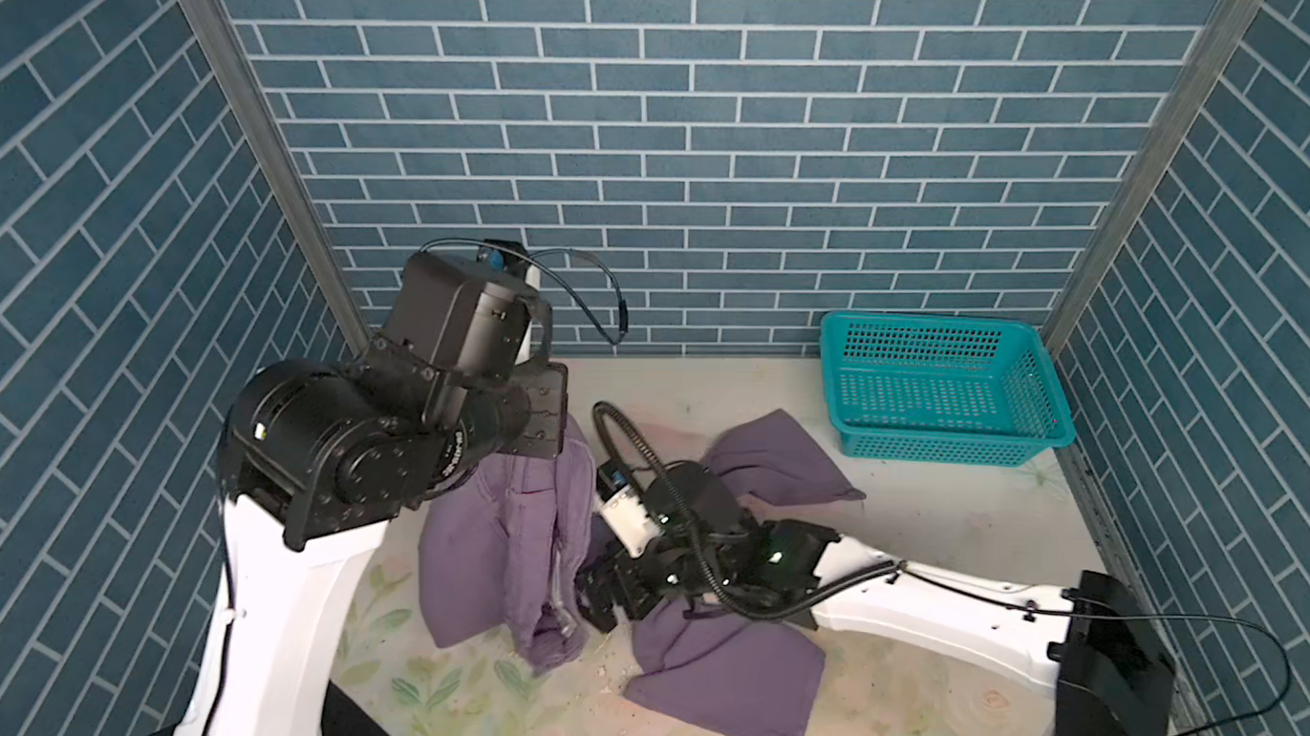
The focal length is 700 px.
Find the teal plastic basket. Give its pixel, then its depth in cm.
(899, 389), 118.9 cm
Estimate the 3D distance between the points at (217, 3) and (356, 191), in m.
0.261
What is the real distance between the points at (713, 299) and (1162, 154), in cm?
66.0
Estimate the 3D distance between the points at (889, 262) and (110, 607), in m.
1.081
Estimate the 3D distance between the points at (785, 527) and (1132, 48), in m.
0.777
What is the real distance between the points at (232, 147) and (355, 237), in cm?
20.4
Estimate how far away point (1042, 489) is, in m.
1.069
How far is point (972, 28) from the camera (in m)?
0.850
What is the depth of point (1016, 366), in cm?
116.1
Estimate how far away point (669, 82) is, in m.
0.894
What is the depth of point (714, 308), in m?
1.189
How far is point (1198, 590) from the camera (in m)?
0.911
